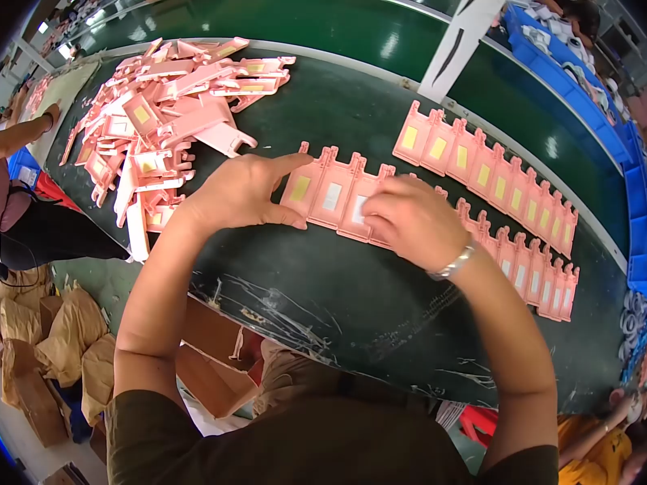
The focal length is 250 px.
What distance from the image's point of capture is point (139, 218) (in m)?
0.28

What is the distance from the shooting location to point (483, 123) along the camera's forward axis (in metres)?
0.32

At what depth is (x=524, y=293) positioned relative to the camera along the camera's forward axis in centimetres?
28.7

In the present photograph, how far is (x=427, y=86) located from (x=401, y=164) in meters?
0.14

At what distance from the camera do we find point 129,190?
268mm

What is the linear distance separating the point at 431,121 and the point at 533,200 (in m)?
0.22

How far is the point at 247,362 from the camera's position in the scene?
0.51 meters

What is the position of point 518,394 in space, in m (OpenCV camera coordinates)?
(0.208, 0.163, 0.166)

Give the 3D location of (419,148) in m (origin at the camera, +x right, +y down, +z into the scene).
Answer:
(0.132, -0.131, 0.309)

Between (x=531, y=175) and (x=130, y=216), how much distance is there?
2.077ft

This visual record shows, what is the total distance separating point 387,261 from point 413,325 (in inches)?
3.54

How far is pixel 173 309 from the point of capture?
0.712 ft

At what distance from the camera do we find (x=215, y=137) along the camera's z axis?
0.30m

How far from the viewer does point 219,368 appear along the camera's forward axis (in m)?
1.06

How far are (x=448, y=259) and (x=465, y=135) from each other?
23.3 cm

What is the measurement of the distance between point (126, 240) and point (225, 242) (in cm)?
18.8

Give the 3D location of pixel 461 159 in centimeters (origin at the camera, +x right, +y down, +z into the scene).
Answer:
(20.0, -12.2, 30.8)

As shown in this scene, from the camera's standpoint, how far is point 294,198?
303 millimetres
